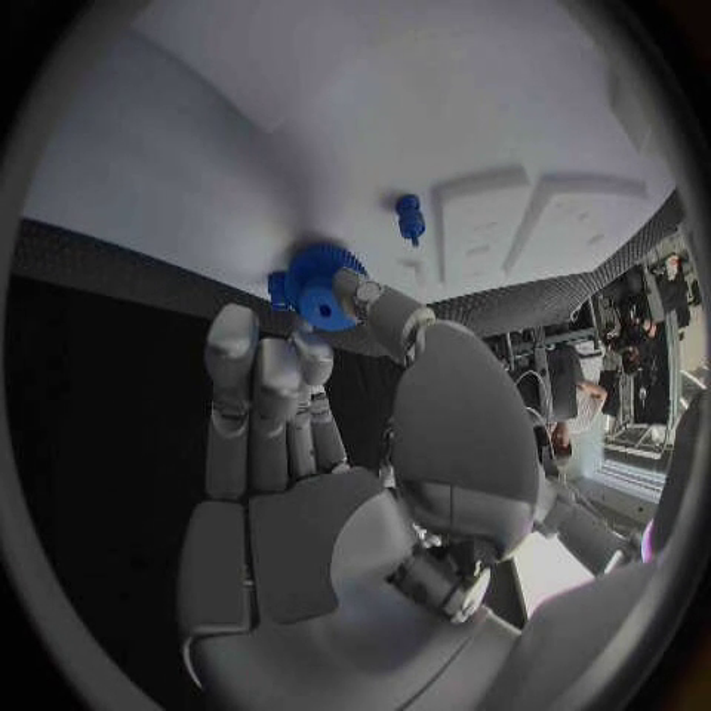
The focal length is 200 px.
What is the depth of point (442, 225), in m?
0.102
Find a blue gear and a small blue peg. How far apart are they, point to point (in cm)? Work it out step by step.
Blue gear: at (319, 286), depth: about 11.7 cm
Small blue peg: at (411, 221), depth: about 8.9 cm
Offset across the image: about 5.3 cm
Depth offset = 11.7 - 8.9 = 2.8 cm
Distance = sqrt(offset across the image^2 + depth offset^2) = sqrt(5.3^2 + 2.8^2) = 6.0 cm
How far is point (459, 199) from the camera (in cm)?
8.1
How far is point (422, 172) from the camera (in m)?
0.075
